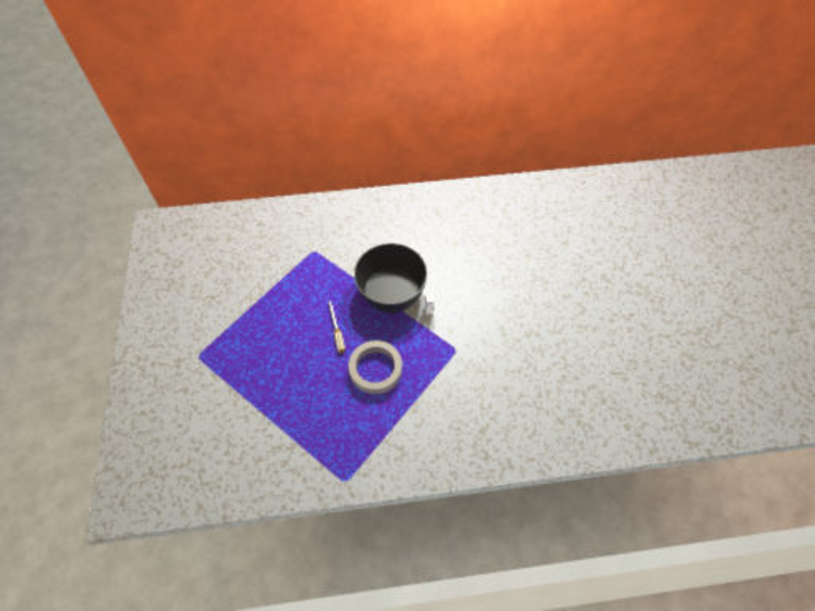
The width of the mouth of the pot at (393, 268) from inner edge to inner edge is 144 mm.
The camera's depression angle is 59 degrees.
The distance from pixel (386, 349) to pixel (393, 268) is 206 mm.
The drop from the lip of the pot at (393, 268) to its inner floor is 64 mm.
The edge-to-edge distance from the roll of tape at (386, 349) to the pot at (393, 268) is 65 mm.
